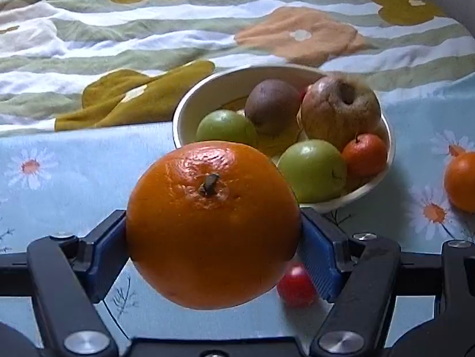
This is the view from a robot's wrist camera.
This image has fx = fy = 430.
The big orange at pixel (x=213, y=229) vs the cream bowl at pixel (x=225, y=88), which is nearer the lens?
The big orange
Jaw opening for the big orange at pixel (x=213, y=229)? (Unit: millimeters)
About 54 mm
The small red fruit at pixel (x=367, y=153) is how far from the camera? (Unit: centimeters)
About 33.2 cm
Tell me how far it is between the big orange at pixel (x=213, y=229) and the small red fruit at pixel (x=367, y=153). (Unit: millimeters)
About 246 mm
